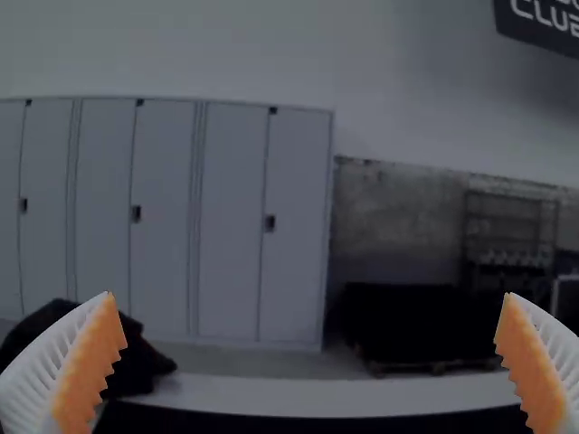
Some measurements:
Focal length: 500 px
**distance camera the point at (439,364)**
About 334.6 centimetres.

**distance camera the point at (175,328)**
About 359.9 centimetres.

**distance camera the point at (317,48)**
About 355.7 centimetres.

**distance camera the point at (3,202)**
About 323.5 centimetres.

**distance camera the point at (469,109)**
About 396.4 centimetres.

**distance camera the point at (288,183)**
About 361.6 centimetres.

